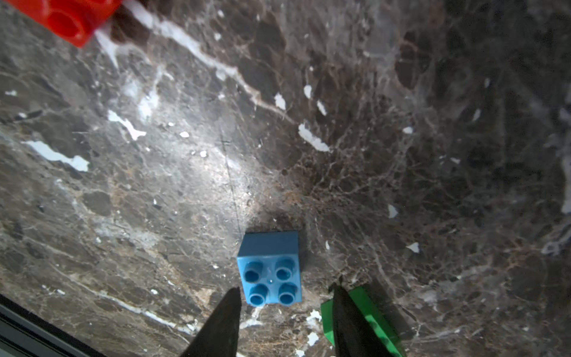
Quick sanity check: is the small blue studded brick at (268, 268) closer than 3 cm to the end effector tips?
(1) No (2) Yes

(2) Yes

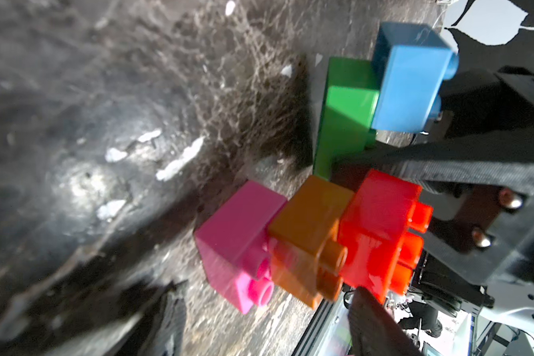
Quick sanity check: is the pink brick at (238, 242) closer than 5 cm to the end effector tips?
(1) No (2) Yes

(2) Yes

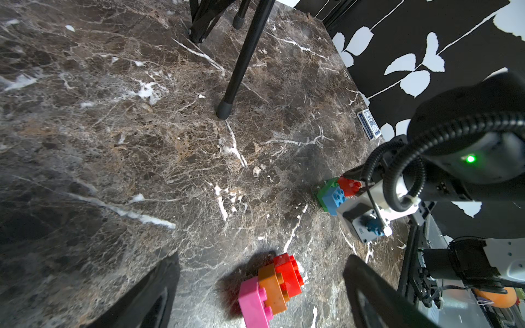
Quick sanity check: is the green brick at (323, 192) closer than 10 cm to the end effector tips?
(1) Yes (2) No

(2) No

